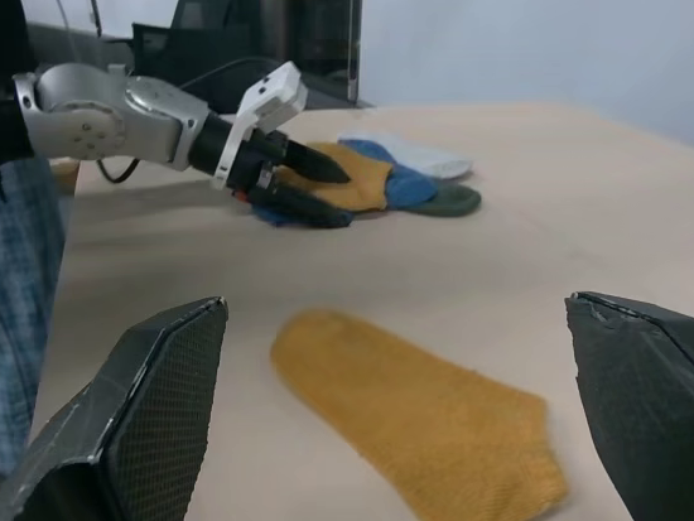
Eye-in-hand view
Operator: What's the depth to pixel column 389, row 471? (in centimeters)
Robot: approx. 20.7 centimeters
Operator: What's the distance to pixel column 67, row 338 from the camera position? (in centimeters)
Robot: approx. 28.0 centimeters
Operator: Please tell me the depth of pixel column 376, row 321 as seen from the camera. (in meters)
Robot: approx. 0.299 meters
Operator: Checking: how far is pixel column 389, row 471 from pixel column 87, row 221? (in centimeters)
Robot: approx. 32.2 centimeters
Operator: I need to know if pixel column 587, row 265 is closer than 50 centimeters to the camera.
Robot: yes
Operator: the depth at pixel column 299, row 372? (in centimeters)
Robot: approx. 25.7 centimeters
